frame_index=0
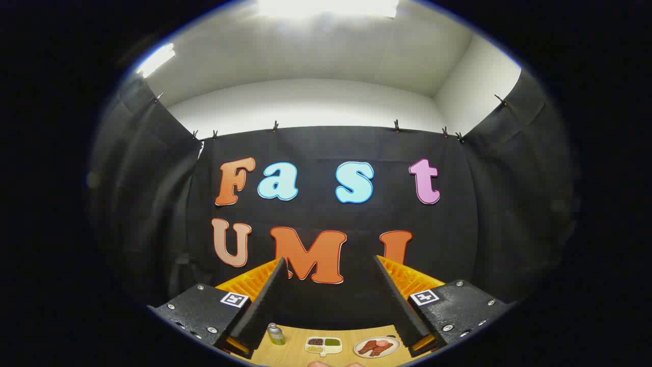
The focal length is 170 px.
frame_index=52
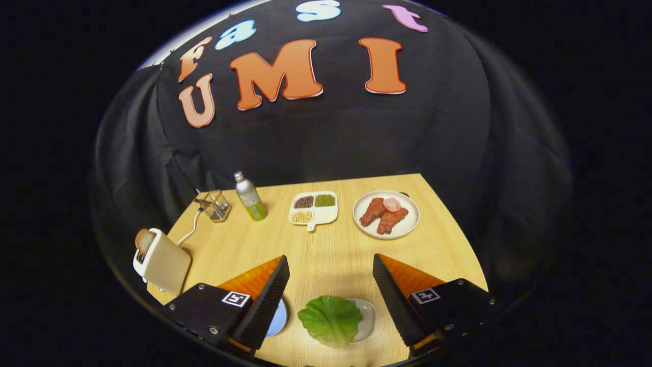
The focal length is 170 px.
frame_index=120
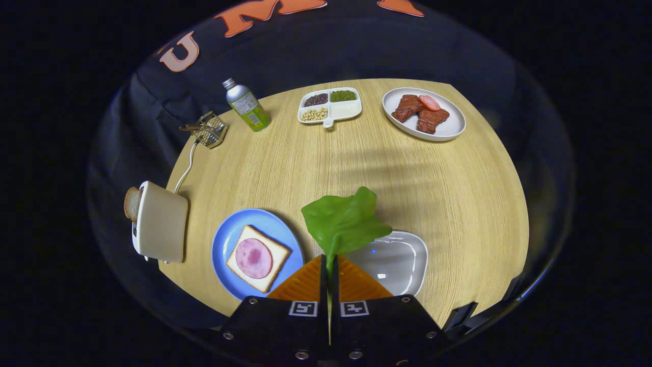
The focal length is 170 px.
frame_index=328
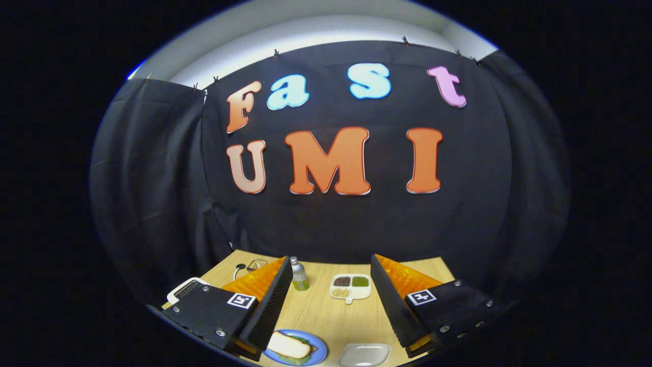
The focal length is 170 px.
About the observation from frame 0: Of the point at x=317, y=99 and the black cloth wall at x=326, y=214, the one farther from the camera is the point at x=317, y=99.
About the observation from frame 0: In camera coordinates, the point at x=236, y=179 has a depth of eighty-five centimetres.
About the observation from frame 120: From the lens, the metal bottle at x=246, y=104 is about thirty-two centimetres away.
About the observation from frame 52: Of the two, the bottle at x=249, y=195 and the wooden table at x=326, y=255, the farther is the bottle.
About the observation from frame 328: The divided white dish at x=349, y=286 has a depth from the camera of fifty-five centimetres.
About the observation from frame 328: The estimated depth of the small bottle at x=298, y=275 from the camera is fifty-two centimetres.
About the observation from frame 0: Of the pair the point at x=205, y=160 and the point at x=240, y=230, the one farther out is the point at x=205, y=160.
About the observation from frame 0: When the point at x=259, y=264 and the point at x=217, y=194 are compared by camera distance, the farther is the point at x=217, y=194.
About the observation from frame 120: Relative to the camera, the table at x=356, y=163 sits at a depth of thirty centimetres.
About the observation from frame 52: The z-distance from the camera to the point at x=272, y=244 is forty-four centimetres.
